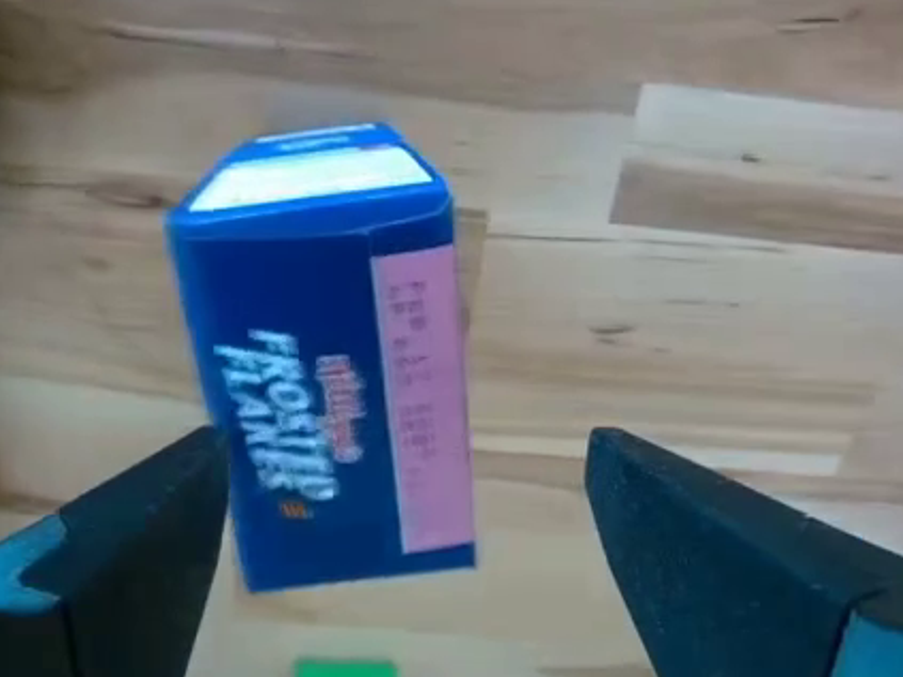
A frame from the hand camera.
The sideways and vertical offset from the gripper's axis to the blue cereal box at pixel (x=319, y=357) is 1.5 cm to the left and 1.9 cm up.
